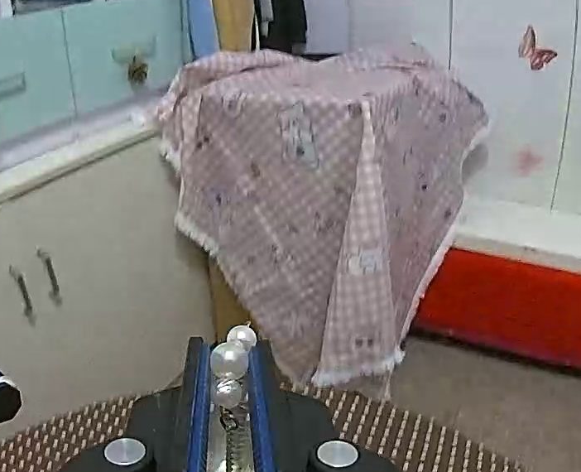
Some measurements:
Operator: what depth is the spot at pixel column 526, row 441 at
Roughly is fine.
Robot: The spot at pixel column 526, row 441 has a depth from the camera of 117 centimetres.
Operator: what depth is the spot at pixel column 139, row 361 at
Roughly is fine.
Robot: The spot at pixel column 139, row 361 has a depth from the camera of 120 centimetres.
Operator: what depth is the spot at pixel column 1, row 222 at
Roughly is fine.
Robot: The spot at pixel column 1, row 222 has a depth from the camera of 78 centimetres.
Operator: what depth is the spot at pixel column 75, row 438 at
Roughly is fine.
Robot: The spot at pixel column 75, row 438 has a depth from the camera of 40 centimetres.
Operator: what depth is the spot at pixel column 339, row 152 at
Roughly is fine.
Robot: The spot at pixel column 339, row 152 has a depth from the camera of 98 centimetres.
